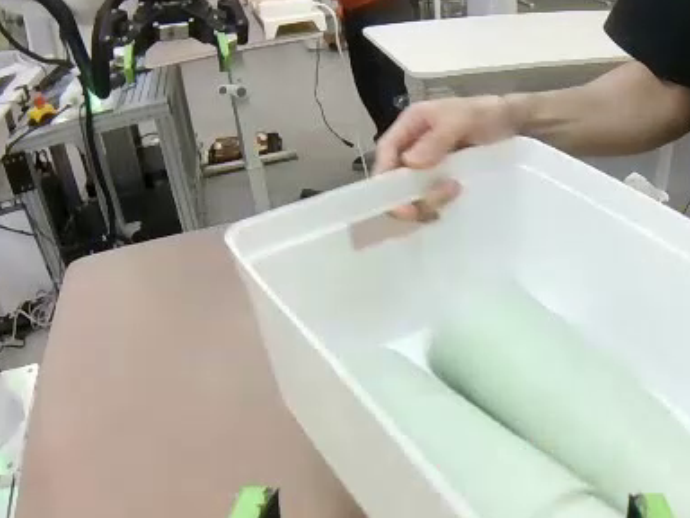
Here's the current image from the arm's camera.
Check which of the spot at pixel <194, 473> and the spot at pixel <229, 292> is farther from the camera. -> spot at pixel <229, 292>
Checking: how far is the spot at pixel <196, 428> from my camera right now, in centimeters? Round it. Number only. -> 71
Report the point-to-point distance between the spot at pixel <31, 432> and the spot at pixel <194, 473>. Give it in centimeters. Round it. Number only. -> 28
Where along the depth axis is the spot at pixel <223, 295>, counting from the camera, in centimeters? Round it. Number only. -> 92
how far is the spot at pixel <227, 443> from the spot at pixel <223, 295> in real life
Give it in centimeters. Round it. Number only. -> 29
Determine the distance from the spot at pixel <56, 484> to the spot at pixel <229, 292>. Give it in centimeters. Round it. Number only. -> 36
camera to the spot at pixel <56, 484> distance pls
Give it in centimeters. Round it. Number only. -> 68
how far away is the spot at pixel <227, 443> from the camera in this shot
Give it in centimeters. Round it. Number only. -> 68
